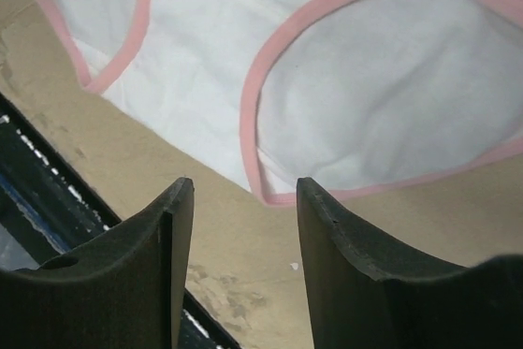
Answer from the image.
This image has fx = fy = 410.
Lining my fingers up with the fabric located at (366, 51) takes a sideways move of five centimetres to the right.
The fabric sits seventeen centimetres from the camera.
